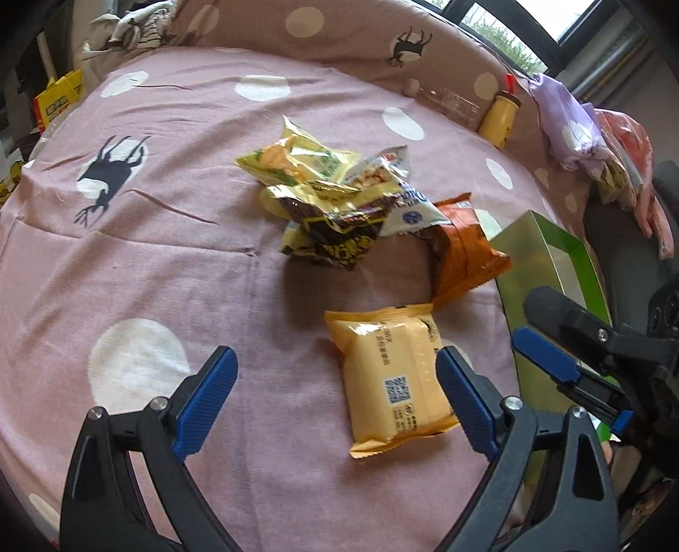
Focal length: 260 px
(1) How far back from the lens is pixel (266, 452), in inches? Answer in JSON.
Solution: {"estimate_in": 4.7}
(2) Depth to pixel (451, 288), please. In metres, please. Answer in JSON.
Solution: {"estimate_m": 0.196}
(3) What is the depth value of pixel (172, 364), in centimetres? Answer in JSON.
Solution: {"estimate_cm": 12.2}
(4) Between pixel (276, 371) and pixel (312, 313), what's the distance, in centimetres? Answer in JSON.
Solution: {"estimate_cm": 4.4}
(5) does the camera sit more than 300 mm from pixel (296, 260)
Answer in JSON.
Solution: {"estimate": false}
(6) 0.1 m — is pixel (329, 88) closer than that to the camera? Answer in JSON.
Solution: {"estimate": false}
